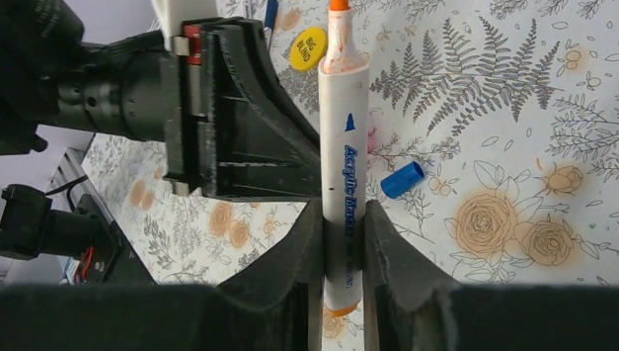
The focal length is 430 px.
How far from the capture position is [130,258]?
0.585 meters

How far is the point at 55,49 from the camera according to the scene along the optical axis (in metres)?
0.231

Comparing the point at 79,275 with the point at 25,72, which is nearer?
the point at 25,72

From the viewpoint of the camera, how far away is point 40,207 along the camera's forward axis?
606 millimetres

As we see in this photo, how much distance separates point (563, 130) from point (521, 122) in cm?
2.7

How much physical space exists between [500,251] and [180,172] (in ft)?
0.655

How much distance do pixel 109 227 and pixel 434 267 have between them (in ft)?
2.115

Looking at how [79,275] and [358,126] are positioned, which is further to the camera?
[79,275]

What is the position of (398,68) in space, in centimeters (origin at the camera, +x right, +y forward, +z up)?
(7.7, 36.1, 9.2)

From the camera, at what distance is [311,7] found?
0.472 m

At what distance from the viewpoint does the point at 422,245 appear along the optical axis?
301 millimetres

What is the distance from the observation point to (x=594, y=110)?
244 mm

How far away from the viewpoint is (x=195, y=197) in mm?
521

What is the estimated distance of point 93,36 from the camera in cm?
84.9

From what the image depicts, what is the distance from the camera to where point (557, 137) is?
255 millimetres

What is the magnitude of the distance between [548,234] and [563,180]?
0.113 feet

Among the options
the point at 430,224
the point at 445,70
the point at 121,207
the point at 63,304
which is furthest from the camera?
the point at 121,207

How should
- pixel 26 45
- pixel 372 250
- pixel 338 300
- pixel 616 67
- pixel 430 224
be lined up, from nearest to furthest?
1. pixel 372 250
2. pixel 338 300
3. pixel 26 45
4. pixel 616 67
5. pixel 430 224

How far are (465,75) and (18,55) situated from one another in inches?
11.01

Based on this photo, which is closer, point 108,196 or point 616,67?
point 616,67

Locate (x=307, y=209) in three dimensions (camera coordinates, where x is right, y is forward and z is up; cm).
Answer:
(0.0, 13.2, -1.0)

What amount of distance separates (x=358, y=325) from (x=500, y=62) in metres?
0.219

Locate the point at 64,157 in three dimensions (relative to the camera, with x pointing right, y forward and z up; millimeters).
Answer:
(-489, 897, 37)
